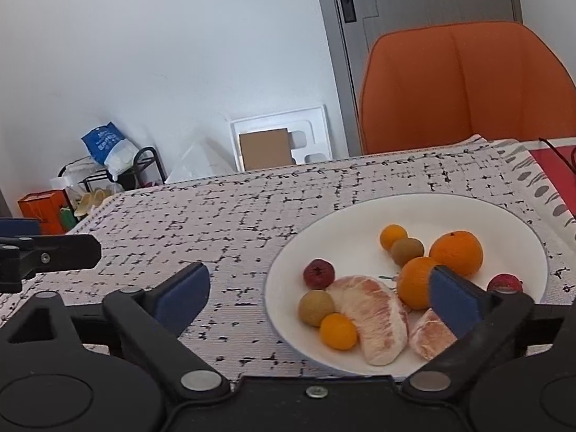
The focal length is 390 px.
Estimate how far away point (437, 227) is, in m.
0.330
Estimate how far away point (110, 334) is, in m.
0.076
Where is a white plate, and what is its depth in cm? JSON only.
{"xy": [345, 239], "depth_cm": 34.1}
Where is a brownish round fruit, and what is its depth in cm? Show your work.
Position in the image: (414, 246)
Edge pixels: (392, 257), (421, 242)
Size in the image = sqrt((421 - 392)**2 + (257 - 242)**2) = 33 px
True size ~ 2.7 cm
Depth = focal length * true size / size in the image = 390 * 2.7 / 33 = 31.9 cm
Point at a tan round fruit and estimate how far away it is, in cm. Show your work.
Position in the image: (315, 305)
Edge pixels: (301, 321), (328, 294)
Size in the image = sqrt((328 - 301)**2 + (321 - 294)**2) = 38 px
True size ~ 2.7 cm
Depth = focal length * true size / size in the image = 390 * 2.7 / 38 = 27.7 cm
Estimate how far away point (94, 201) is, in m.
1.960
